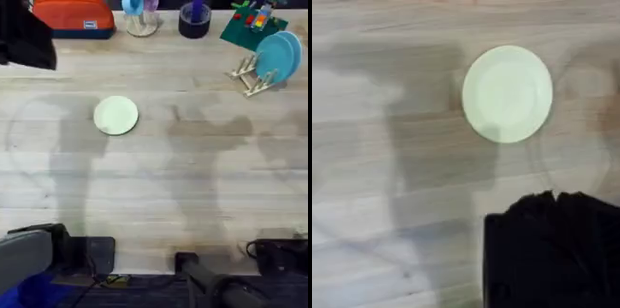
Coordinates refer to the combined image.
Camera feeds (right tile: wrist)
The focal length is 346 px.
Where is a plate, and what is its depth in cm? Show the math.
Pixel: (507, 93)
Endpoints: (507, 46), (507, 143)
Apparent size = 143 - 46 = 97 px
True size ≈ 11.6 cm
Distance from the camera = focal length * true size / apparent size = 346 * 11.6 / 97 = 41.4 cm
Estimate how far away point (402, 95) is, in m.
0.40
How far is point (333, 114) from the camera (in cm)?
38.3
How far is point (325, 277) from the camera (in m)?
0.42
